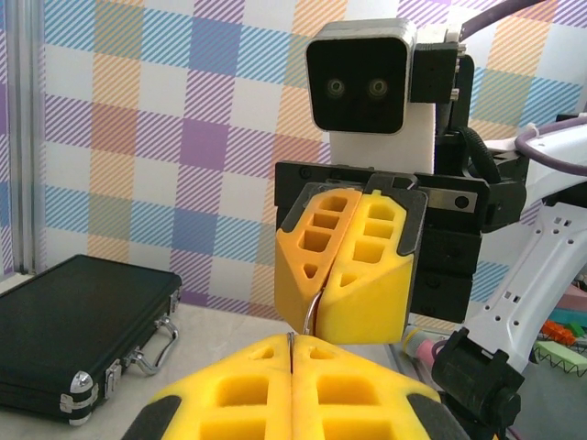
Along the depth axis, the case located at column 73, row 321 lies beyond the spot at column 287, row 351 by 0.39 m.
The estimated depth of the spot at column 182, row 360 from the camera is 0.53 m.
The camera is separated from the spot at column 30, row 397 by 0.38 m.
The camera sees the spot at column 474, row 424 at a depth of 0.40 m.
